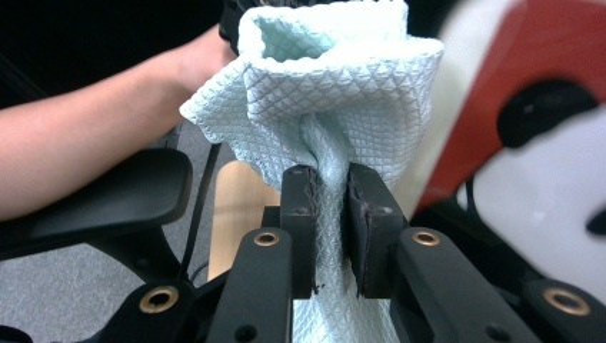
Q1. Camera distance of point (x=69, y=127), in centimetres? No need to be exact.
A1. 26 cm

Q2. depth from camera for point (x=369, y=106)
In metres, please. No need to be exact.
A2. 0.08 m

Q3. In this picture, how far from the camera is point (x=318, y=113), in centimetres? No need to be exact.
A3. 9 cm

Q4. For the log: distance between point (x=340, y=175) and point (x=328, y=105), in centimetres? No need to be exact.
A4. 2 cm

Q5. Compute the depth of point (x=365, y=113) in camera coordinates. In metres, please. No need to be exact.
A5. 0.09 m

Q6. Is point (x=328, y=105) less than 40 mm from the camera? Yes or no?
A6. No

